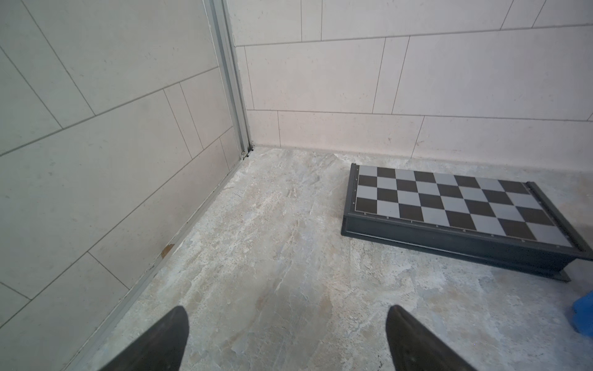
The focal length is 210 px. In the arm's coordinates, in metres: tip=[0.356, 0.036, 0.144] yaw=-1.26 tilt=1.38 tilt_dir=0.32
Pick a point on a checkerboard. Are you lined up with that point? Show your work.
Checkerboard: pixel (449, 202)
Going straight down, the gripper lands: below the picture
Gap right in the picture ≈ 0.206 m
Gap up in the picture ≈ 0.165 m
Picture right, in the arm's axes = (cos(yaw), sin(yaw)) = (cos(-1.26), sin(-1.26)) = (0.306, -0.952)
Picture up, in the arm's axes = (-sin(yaw), cos(yaw)) = (0.952, 0.306)
Move = gap right × picture right + gap up × picture up = 0.206 × (0.306, -0.952) + 0.165 × (0.952, 0.306) = (0.220, -0.146) m
Target = tip + move = (0.356, 0.036) + (0.220, -0.146) = (0.576, -0.110) m
Distance to move = √(0.220² + (-0.146)²) = 0.264 m
Lined up (within 0.02 m)? 0.264 ≥ 0.02, so no
